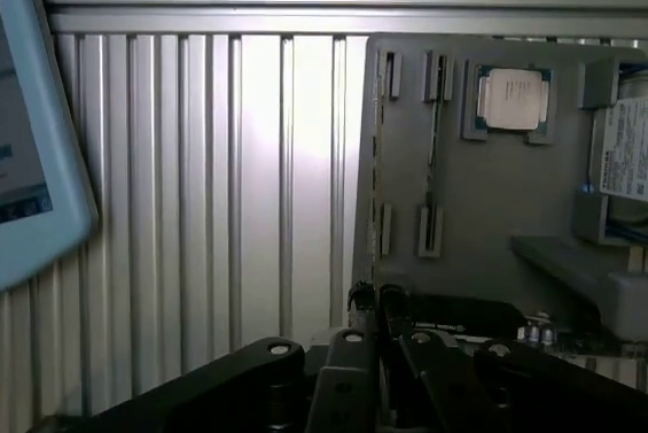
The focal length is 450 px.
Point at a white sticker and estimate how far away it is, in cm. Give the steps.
Pixel: (645, 126)
Opposite edges: (638, 198), (647, 98)
Size in the image = √((647 − 638)² + (198 − 98)²) = 100 px
True size ≈ 5.9 cm
Depth = focal length × true size / size in the image = 450 × 5.9 / 100 = 26.6 cm
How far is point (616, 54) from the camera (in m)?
0.323
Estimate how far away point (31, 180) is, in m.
0.305
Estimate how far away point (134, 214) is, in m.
0.346
